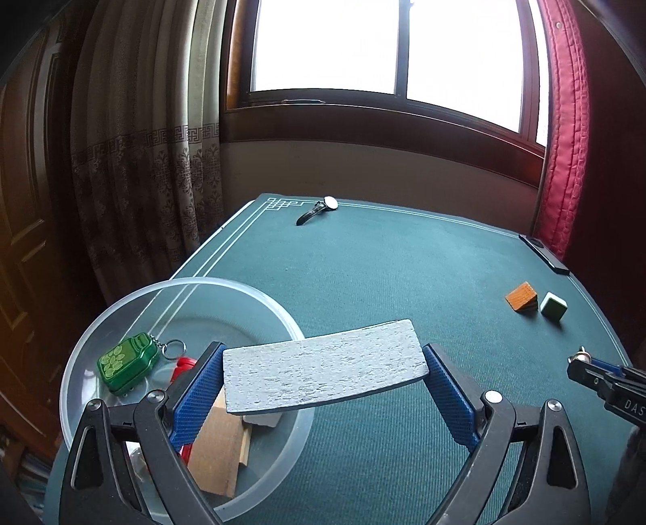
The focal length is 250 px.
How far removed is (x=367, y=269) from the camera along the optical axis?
1.064ft

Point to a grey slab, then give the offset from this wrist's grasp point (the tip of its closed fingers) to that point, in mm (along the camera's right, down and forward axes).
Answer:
[323, 366], offset (0, 4, -32)

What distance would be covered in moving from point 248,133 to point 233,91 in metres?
0.18

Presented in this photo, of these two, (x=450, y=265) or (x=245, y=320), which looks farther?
(x=450, y=265)

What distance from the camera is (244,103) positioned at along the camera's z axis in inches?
26.65

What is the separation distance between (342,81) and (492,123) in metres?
0.55

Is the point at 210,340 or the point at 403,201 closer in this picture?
the point at 210,340

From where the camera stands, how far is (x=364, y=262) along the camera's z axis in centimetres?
33.9

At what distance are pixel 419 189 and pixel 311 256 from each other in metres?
0.50

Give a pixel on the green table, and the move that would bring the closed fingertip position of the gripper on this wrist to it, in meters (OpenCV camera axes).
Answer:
[403,274], offset (0.107, -0.033, 0.188)

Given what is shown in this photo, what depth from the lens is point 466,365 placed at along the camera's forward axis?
199 millimetres

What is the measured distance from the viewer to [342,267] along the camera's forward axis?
0.33m

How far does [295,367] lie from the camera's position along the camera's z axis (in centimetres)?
9.8

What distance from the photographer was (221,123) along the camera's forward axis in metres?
0.66

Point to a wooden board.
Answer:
(219, 452)

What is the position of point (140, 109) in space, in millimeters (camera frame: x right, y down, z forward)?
(-574, -515, 490)

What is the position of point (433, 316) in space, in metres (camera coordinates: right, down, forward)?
(0.123, 0.048, 0.255)

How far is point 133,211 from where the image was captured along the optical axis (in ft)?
2.07

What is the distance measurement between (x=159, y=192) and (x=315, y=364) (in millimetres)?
787

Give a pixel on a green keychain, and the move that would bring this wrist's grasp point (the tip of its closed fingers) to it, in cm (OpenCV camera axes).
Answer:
(128, 362), offset (-16.5, 4.1, 2.2)

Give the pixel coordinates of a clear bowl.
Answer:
(80,351)

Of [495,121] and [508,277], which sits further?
[495,121]
